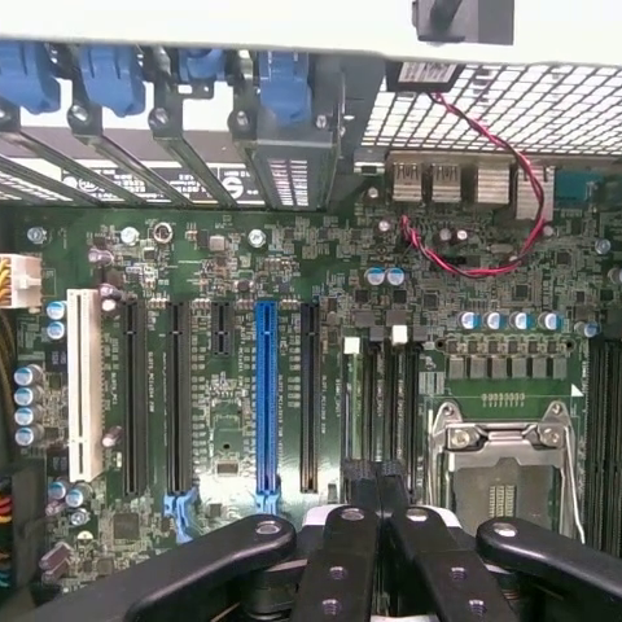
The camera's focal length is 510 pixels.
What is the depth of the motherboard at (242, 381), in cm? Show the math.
Real span ≈ 27.1 cm
Endpoints: (23, 401), (590, 350)
Apparent span = √((590 − 23)² + (401 − 350)²) = 569 px
Distance = focal length × real span ÷ apparent span = 510 × 27.1 ÷ 569 = 24.3 cm
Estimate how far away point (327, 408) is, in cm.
24.8
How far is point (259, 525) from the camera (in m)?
0.101
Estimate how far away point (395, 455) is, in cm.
24.9
